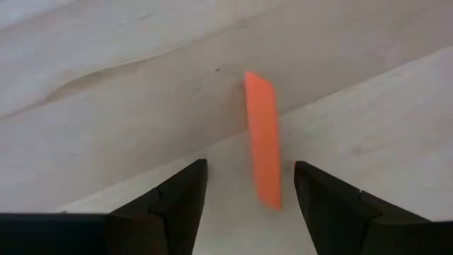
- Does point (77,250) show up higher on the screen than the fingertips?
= no
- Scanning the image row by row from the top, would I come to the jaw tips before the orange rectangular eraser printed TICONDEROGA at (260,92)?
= no
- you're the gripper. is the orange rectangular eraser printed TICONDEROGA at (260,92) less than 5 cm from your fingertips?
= yes
